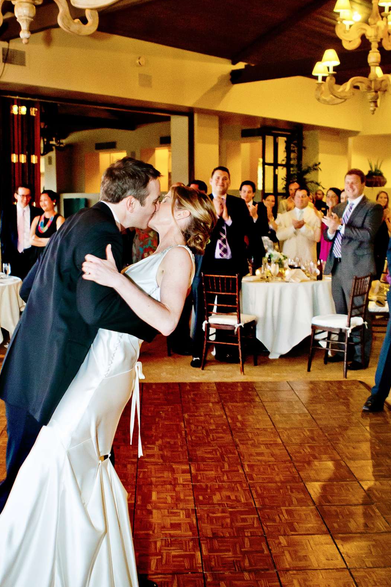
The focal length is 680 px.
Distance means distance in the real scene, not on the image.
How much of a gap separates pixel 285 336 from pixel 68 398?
4808 mm

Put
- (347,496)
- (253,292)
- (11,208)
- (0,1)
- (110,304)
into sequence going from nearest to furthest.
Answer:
(110,304) → (347,496) → (0,1) → (253,292) → (11,208)

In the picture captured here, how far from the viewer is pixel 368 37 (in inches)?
273

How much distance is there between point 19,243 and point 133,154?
7.12m

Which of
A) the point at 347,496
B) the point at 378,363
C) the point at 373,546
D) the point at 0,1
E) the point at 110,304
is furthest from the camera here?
the point at 378,363

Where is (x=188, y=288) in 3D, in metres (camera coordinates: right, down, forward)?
(-0.02, -0.01, 2.07)

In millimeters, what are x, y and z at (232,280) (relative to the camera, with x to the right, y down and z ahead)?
(330, -118, 6144)

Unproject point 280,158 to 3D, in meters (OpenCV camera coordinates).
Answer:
(1.68, -2.68, 13.61)

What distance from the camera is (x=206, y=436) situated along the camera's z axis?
4305 mm

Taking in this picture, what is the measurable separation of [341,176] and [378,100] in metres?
7.12

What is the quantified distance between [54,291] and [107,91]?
823 centimetres

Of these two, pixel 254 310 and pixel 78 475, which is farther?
pixel 254 310

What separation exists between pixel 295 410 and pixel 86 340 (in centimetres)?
318

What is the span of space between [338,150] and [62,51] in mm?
7591

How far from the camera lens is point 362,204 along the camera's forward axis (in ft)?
20.3

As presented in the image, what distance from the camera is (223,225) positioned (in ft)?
20.7

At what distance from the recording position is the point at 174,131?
1145 centimetres

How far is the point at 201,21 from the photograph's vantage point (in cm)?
982

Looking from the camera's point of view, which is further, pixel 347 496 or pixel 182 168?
pixel 182 168

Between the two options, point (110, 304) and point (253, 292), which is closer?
point (110, 304)

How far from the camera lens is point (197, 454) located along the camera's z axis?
3.97m

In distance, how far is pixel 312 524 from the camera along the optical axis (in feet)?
10.1

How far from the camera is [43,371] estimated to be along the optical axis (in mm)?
1961
